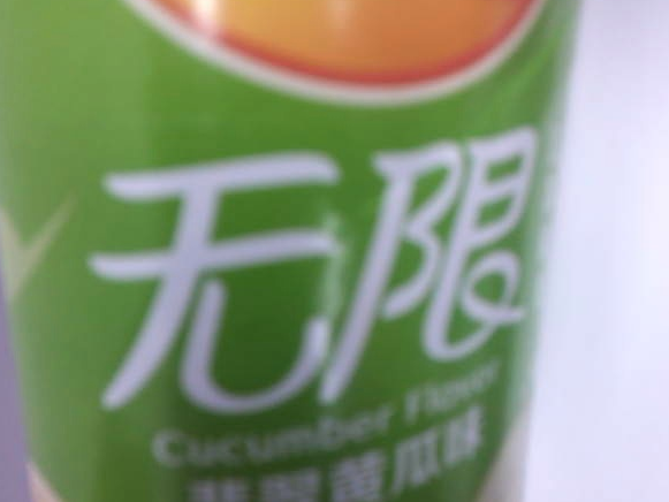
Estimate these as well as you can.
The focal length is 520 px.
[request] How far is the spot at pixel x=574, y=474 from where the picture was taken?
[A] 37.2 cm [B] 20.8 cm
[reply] [B]
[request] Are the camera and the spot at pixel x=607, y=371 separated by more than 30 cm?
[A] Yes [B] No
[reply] [B]
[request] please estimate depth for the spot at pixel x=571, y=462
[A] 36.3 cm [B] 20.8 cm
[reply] [B]
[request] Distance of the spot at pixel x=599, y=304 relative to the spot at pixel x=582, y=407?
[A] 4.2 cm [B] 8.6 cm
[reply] [A]
